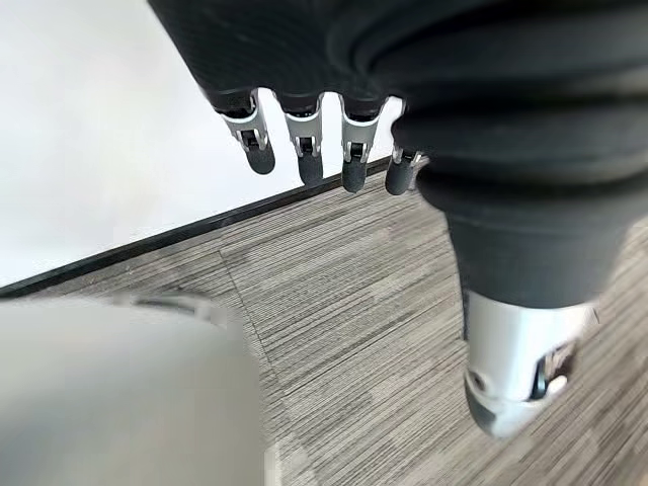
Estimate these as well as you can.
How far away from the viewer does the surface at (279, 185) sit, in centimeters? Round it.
Maybe 57 centimeters.

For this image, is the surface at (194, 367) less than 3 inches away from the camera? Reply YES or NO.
NO

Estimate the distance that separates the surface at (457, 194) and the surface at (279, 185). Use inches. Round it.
About 21 inches apart.

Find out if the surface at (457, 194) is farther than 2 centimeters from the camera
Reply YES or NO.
YES

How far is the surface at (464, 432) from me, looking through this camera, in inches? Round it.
Maybe 29 inches.

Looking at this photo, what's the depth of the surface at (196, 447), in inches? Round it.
I'd say 6 inches.

